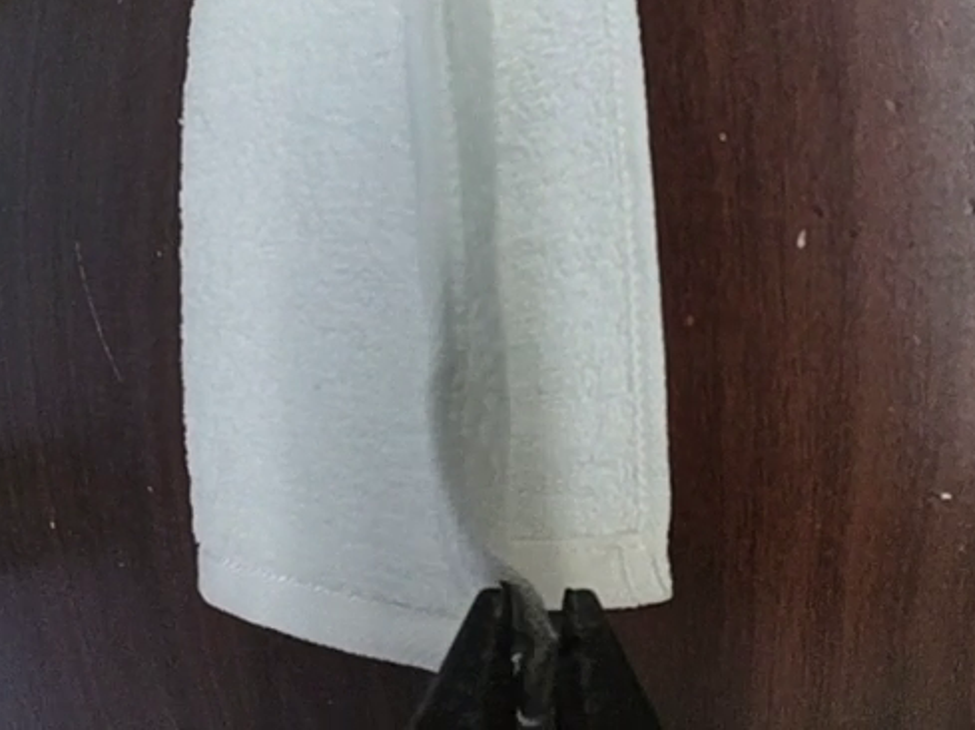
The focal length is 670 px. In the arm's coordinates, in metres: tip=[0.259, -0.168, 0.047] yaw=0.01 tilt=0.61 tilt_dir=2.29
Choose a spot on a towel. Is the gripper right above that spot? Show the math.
Towel: at (423, 365)
Where the gripper would land: (605, 547)
Gap right in the picture ≈ -0.039 m
Gap up in the picture ≈ 0.034 m
Picture right, in the arm's axes = (cos(yaw), sin(yaw)) = (cos(0.01), sin(0.01)) = (1.000, 0.010)
Picture up, in the arm's axes = (-sin(yaw), cos(yaw)) = (-0.010, 1.000)
Move = gap right * picture right + gap up * picture up = -0.039 * (1.000, 0.010) + 0.034 * (-0.010, 1.000) = (-0.039, 0.034) m
New position = tip + move = (0.259, -0.168) + (-0.039, 0.034) = (0.220, -0.134) m
Length of the move = sqrt((-0.039)^2 + 0.034^2) = 0.052 m
Lined up (within 0.02 m)? 0.052 >= 0.02, so no
